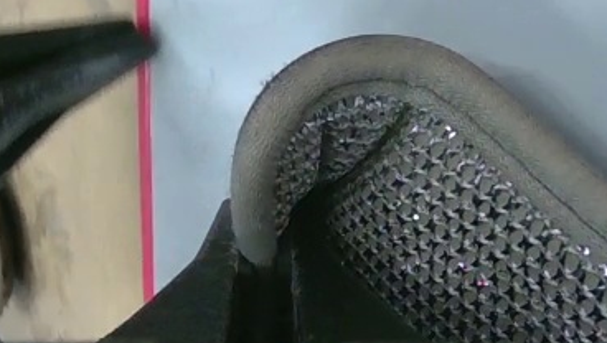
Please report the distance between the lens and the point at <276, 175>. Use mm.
It's 110 mm away.
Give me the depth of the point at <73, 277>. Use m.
Roughly 0.304 m.
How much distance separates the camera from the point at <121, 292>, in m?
0.265 m, roughly.
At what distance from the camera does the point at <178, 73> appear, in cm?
It's 18.5 cm away.
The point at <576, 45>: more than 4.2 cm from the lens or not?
Yes.
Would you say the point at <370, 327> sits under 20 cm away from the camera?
Yes.
